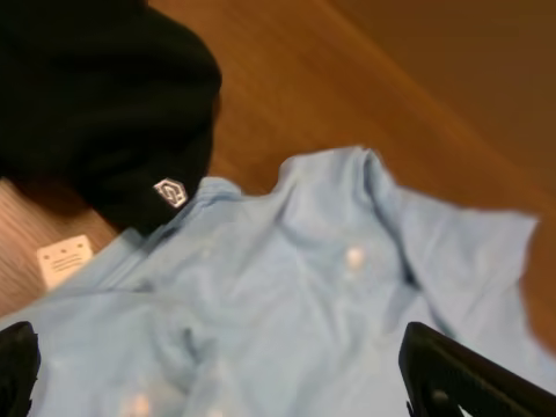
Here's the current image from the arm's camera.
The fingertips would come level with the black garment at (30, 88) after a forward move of 128 mm.
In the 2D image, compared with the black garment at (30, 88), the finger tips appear lower.
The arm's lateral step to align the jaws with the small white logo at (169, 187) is 31 mm left.
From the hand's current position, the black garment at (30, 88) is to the left.
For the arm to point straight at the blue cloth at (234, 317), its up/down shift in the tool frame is 80 mm down.
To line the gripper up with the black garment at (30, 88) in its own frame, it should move 98 mm left and 44 mm up.
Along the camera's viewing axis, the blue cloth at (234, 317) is 218 mm out.
